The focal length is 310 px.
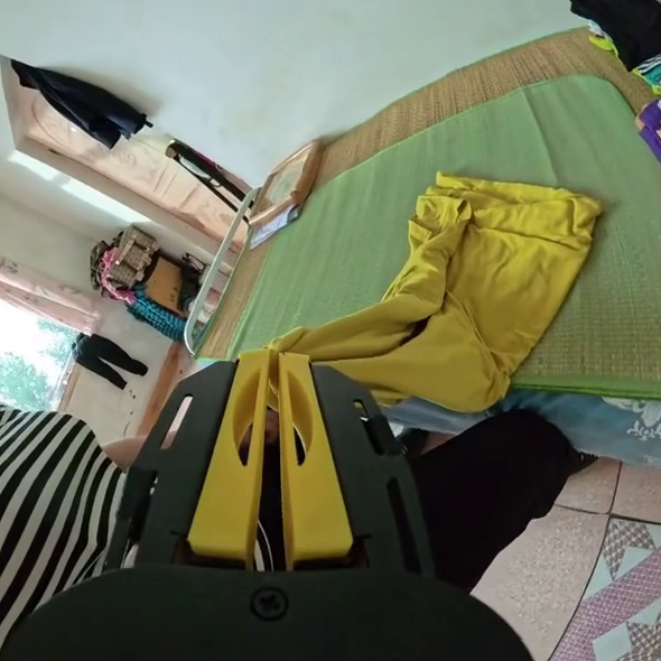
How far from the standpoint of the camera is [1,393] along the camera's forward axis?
6.512 feet

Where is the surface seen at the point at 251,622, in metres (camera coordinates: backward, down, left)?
(-0.036, 0.047, 0.011)

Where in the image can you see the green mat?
(579,150)

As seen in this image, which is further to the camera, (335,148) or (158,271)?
(158,271)

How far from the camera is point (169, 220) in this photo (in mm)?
2165

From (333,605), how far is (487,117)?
882mm

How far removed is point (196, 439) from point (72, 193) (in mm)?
2924

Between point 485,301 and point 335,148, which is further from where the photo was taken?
point 335,148

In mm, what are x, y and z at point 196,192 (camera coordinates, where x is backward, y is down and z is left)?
(-1788, -911, 825)

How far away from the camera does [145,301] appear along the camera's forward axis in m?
2.399

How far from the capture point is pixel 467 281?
49.0 cm

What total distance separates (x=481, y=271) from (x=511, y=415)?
0.229 metres

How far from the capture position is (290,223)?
112.3 centimetres

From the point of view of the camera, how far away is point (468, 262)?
505 millimetres

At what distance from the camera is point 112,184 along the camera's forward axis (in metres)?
1.840

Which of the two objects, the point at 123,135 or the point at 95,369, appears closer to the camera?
the point at 123,135

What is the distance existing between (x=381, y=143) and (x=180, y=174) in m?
1.343

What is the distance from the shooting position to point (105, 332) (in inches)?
103.07
